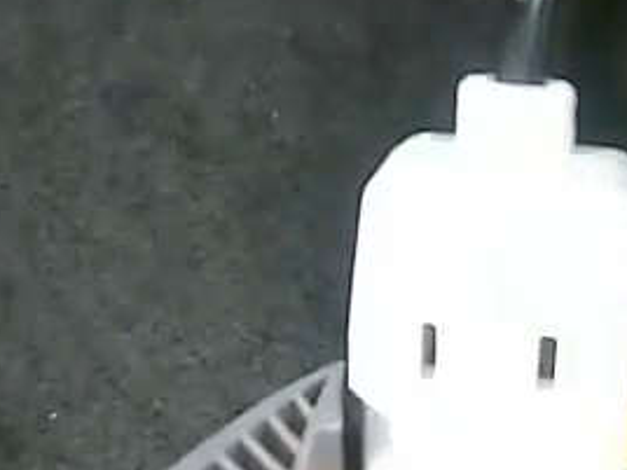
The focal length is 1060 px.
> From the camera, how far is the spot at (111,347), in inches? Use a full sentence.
The distance from the camera to the spot at (111,347) is 5.3in.
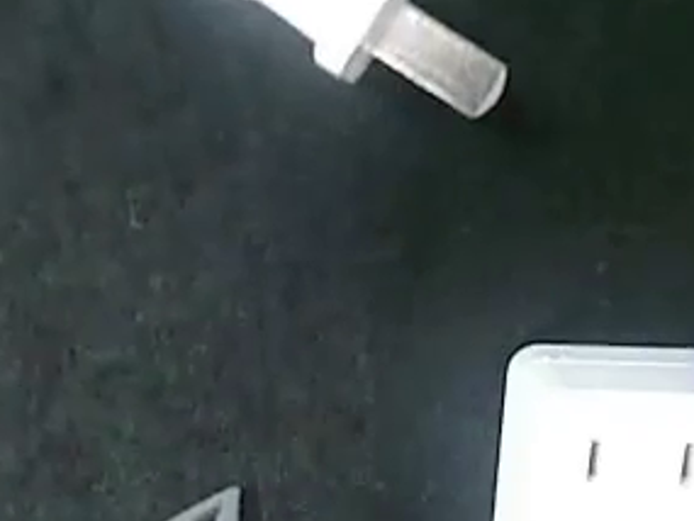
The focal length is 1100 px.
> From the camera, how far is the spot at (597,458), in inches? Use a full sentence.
The distance from the camera to the spot at (597,458) is 5.5in.
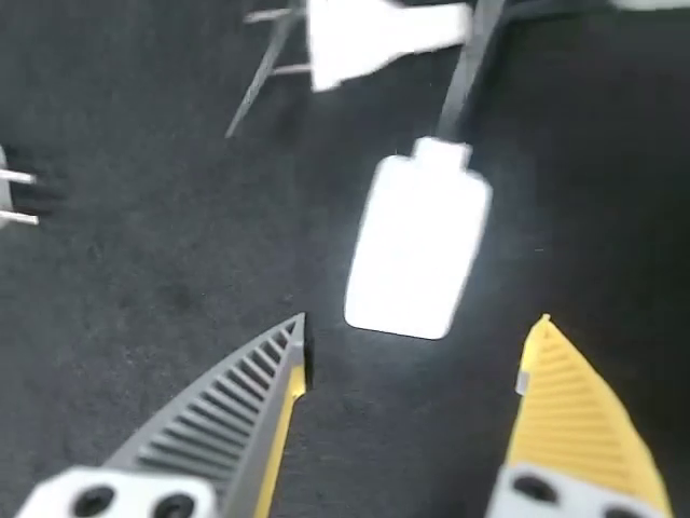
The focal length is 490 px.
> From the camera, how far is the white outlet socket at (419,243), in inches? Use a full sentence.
The distance from the camera to the white outlet socket at (419,243) is 5.1in.
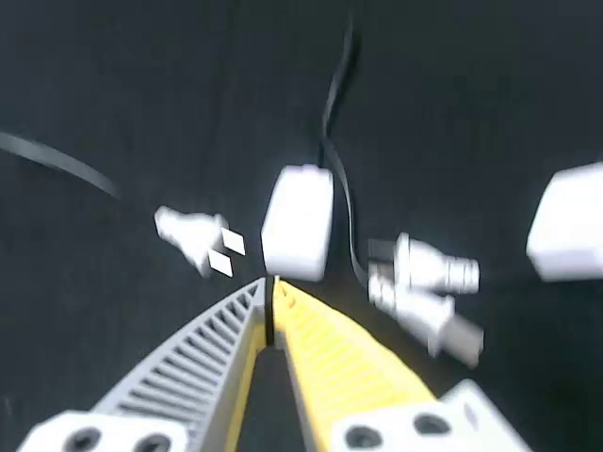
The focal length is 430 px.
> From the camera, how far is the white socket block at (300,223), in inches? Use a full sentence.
The distance from the camera to the white socket block at (300,223) is 7.9in.
